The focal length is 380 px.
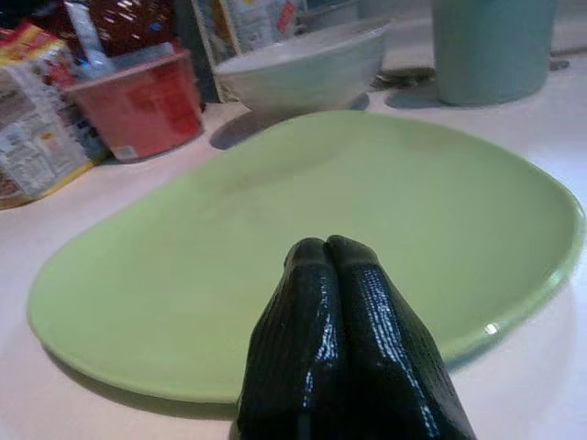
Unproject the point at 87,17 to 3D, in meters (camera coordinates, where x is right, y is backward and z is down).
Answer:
(-0.237, -0.418, -0.232)

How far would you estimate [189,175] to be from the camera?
279mm

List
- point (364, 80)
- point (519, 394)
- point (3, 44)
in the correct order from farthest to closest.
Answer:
point (3, 44)
point (364, 80)
point (519, 394)

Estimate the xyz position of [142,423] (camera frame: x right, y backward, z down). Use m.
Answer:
(-0.051, -0.122, 0.067)

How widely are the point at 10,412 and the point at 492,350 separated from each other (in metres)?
0.174

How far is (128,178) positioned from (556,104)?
1.182ft

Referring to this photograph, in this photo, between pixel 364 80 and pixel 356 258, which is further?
pixel 364 80

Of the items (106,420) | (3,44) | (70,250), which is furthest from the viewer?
(3,44)

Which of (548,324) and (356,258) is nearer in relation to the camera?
(356,258)

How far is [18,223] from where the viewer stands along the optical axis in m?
0.328

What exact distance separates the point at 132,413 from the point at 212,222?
118mm

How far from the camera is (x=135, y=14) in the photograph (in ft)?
1.440

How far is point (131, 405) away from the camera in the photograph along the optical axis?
0.130m

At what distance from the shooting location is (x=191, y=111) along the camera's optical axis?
408mm

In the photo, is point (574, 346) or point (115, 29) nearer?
point (574, 346)

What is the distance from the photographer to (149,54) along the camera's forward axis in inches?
17.68

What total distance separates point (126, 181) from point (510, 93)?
33.8cm

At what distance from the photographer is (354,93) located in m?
0.318

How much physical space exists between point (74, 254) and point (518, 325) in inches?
8.23

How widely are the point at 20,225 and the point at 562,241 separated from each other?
1.256ft

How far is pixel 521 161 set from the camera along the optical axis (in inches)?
6.68

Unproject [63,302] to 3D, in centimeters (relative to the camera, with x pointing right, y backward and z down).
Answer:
(-10.4, -16.5, 3.6)

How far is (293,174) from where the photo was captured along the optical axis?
9.91 inches
